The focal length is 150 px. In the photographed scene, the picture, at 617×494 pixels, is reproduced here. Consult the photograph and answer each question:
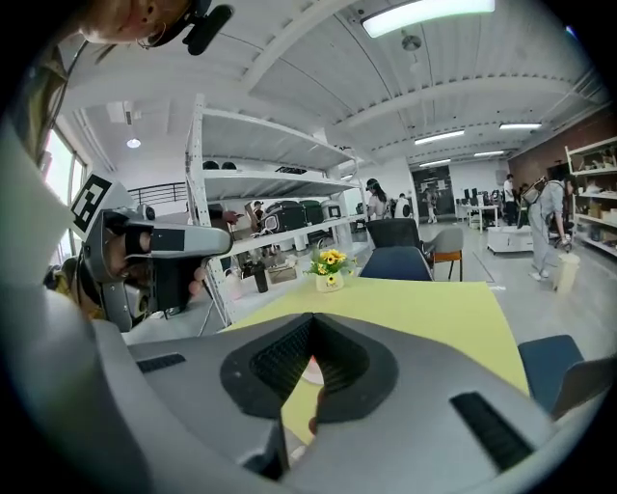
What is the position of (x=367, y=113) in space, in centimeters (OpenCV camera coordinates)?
(99.5, -234.9, 202.8)

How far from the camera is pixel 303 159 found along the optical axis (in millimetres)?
1745

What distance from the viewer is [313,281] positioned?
2.477 feet

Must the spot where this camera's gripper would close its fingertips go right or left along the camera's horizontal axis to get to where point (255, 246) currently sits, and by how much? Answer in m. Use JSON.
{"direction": "left", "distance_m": 0.332}

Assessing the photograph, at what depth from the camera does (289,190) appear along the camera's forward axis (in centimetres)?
154.2

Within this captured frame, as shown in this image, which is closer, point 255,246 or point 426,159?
point 255,246

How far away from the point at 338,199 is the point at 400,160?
4.160 meters

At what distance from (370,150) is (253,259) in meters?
4.633

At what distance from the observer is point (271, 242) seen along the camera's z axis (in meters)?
0.914

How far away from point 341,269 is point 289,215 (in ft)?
2.206

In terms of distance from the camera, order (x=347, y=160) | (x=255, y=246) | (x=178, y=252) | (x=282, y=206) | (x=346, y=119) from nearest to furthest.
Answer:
1. (x=178, y=252)
2. (x=255, y=246)
3. (x=282, y=206)
4. (x=347, y=160)
5. (x=346, y=119)

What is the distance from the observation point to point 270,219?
1116mm

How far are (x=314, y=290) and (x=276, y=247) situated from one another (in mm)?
4607

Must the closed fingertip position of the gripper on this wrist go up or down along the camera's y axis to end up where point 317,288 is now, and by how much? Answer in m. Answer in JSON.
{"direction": "down", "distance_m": 0.147}

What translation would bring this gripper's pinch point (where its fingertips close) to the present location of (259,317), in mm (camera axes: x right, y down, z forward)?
(-195, 233, 398)

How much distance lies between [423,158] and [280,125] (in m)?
6.179

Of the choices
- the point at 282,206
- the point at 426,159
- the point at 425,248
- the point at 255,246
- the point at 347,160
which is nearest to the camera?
the point at 255,246

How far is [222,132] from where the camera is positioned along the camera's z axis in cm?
83.2

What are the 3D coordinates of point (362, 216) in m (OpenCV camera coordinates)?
(0.710, -0.376, 1.983)

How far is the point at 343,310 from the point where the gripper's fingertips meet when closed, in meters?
0.418

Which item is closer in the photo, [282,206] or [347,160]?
[282,206]

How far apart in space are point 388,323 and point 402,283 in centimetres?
24.9

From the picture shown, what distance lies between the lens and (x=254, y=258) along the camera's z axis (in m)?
1.959

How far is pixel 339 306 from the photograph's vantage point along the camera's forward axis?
0.496m

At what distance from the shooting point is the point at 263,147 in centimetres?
122.9

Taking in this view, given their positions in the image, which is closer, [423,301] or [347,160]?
[423,301]

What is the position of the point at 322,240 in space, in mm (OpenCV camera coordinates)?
(175, -44, 2591)
